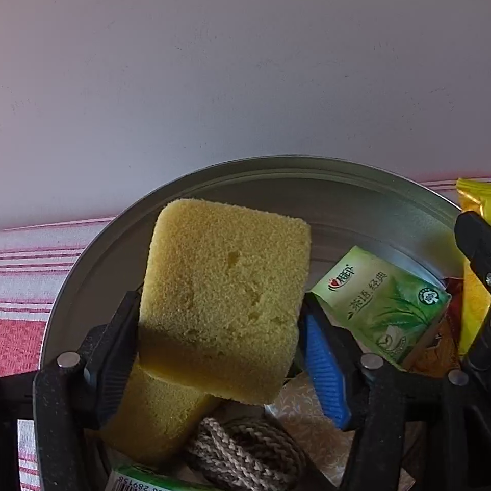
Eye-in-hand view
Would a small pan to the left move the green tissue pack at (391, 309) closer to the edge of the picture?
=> yes
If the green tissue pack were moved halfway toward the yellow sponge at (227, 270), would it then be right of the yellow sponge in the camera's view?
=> yes
